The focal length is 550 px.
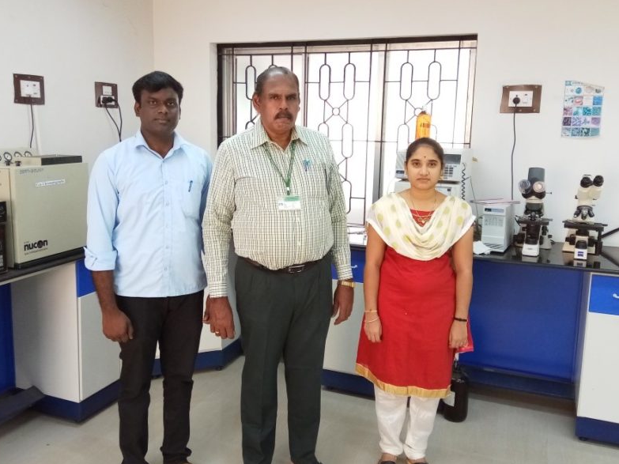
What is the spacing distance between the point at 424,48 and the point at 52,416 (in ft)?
9.41

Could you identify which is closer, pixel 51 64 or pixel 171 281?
pixel 171 281

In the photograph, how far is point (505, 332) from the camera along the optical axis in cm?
319

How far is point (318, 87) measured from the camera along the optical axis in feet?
11.5

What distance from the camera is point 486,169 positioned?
3122mm

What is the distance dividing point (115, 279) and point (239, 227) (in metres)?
0.50

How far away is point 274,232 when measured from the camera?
192cm

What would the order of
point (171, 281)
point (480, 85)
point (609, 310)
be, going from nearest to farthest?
point (171, 281) < point (609, 310) < point (480, 85)

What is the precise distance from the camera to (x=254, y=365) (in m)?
2.06

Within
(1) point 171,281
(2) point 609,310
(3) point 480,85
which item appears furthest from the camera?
(3) point 480,85

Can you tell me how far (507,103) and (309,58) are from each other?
1259mm

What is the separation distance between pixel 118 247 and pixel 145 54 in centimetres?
213

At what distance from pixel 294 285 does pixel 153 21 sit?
8.43 ft

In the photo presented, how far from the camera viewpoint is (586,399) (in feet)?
8.57

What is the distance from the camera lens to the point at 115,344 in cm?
280

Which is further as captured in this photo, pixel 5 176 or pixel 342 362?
pixel 342 362

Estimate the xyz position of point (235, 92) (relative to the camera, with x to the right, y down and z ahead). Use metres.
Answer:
(-0.51, -0.97, 3.74)

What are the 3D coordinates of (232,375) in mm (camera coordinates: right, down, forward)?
(-466, 860, 3294)

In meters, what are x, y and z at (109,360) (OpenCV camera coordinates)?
(-1.03, 0.66, 2.80)

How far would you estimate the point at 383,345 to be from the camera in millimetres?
2251

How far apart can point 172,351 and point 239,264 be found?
1.43 feet

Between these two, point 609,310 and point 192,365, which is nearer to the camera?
point 192,365

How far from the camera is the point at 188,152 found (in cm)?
207
